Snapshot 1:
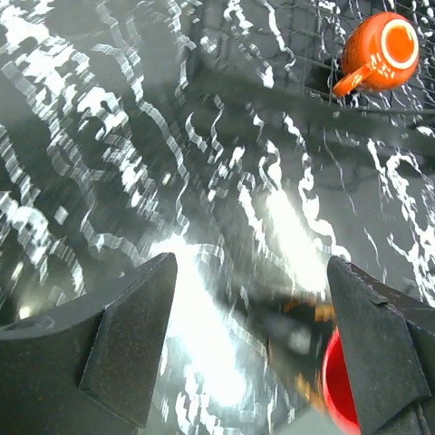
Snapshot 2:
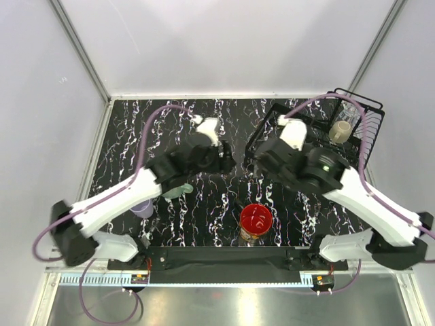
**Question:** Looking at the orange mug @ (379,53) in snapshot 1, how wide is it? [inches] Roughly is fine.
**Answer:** 3

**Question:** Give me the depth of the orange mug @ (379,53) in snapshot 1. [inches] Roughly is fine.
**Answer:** 15

